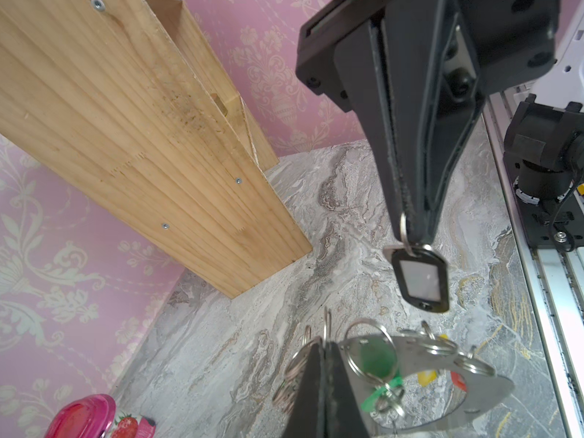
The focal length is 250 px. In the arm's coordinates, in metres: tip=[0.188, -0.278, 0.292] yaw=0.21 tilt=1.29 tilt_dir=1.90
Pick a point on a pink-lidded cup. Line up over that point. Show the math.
Pink-lidded cup: at (90, 418)
Where the gripper would land: below the image
Error right in the image ≈ -0.410 m
Error up in the image ≈ 0.030 m
Image right, in the arm's axes = (cos(yaw), sin(yaw)) = (cos(0.21), sin(0.21)) = (0.978, 0.208)
Image up, in the arm's axes = (-sin(yaw), cos(yaw)) = (-0.208, 0.978)
Move = error right · image right + error up · image up = -0.410 · (0.978, 0.208) + 0.030 · (-0.208, 0.978) = (-0.407, -0.056) m
Target = tip + move = (0.188, -0.278) + (-0.407, -0.056) = (-0.219, -0.334) m
Length of the move = √((-0.407)² + (-0.056)²) = 0.411 m
Lined up already (within 0.02 m)? 0.411 ≥ 0.02, so no
